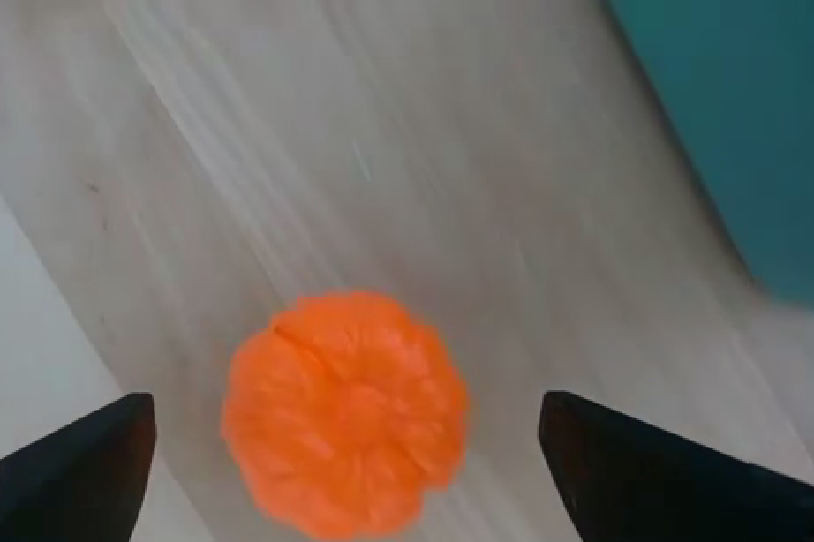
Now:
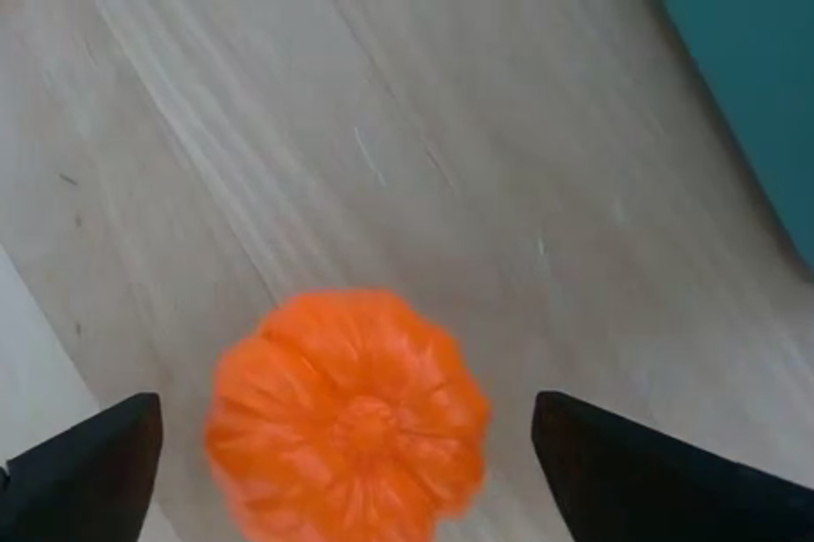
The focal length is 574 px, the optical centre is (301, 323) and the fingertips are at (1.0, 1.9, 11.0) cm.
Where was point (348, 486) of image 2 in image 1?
[349, 462]
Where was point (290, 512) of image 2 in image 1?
[298, 486]
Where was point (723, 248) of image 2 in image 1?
[676, 252]
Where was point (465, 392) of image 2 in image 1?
[447, 382]
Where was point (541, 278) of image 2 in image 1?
[516, 278]
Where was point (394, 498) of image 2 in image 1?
[388, 473]
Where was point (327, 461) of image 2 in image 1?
[330, 441]
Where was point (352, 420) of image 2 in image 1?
[352, 406]
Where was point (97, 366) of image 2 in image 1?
[120, 356]
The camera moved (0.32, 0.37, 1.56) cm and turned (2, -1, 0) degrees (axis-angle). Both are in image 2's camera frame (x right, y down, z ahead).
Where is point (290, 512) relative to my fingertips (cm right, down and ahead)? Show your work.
Same point in image 1: (298, 486)
Lens distortion: small
Corrected for the turn = (298, 486) rotated by (-2, 1, 0) degrees = (308, 508)
Parallax in x = 308 − 290 = 18 px
Pixels from centre = 308 − 301 = 7 px
Depth = (focal length × move right − pixels from centre × move ahead) ÷ parallax = (574 × 0.32 − 7 × 1.56) ÷ 18 = (183.68 − 10.92) ÷ 18 = 172.76 ÷ 18 = 9.6 cm
Right of the camera = (x − centre x) × depth ÷ focal length = (290 − 301) × 9.6 ÷ 574 = -0.2 cm
Down from the camera = (y − centre y) × depth ÷ focal length = (512 − 323) × 9.6 ÷ 574 = 3.2 cm
From the fingertips = (right, down, depth) − fingertips = (-0.2, 3.2, 9.6) − (1.0, 1.9, 11.0) = (-1.2, 1.3, -1.4) cm
Between the fingers? yes
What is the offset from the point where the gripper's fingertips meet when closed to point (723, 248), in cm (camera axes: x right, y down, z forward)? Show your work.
Same point in image 1: (676, 252)
Lens distortion: small
Corrected for the turn = (676, 252) rotated by (-2, 1, 0) degrees = (689, 272)
Parallax in x = 689 − 723 = -34 px
Pixels from centre = 689 − 301 = 388 px
Depth = (focal length × move right − pixels from centre × move ahead) ÷ parallax = (574 × 0.32 − 388 × 1.56) ÷ (-34) = (183.68 − 605.28) ÷ (-34) = -421.6 ÷ (-34) = 12.4 cm
Right of the camera = (x − centre x) × depth ÷ focal length = (723 − 301) × 12.4 ÷ 574 = 9.1 cm
Down from the camera = (y − centre y) × depth ÷ focal length = (248 − 323) × 12.4 ÷ 574 = -1.6 cm
From the fingertips = (right, down, depth) − fingertips = (9.1, -1.6, 12.4) − (1.0, 1.9, 11.0) = (8.1, -3.5, 1.4) cm
Between the fingers? no
